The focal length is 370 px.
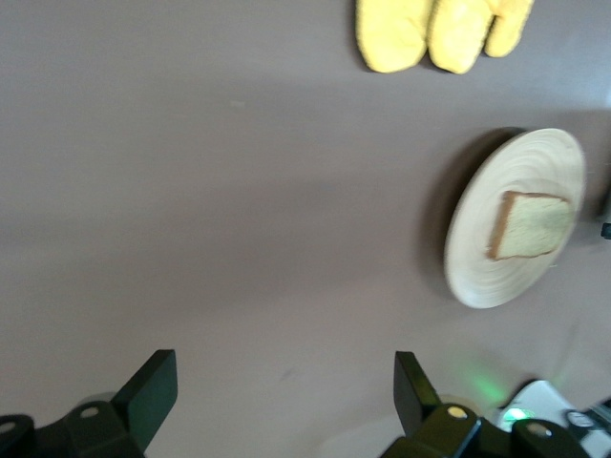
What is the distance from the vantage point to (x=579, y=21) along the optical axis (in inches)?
21.12

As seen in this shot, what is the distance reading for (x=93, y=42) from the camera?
299 millimetres

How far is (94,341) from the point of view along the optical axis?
38.9 centimetres

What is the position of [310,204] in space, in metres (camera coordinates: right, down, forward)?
(0.003, -0.034, 0.448)

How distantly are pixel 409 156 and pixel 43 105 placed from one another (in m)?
0.40

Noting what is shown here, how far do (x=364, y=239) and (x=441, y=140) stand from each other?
0.560ft

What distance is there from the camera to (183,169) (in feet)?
1.20

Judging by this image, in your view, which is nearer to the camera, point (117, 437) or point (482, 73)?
point (117, 437)

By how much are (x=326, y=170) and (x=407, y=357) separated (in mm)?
323

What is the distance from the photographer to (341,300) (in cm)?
52.6

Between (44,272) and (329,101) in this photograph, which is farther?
(329,101)

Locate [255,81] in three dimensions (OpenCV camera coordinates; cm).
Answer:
(-5.3, -15.1, 36.7)

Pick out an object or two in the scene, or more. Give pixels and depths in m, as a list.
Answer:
- plate [478,266]: 0.610 m

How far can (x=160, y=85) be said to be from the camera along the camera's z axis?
33.2cm

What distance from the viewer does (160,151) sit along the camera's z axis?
351 millimetres

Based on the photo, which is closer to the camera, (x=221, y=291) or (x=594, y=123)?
(x=221, y=291)

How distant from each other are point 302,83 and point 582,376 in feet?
3.85

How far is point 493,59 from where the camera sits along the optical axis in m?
0.49
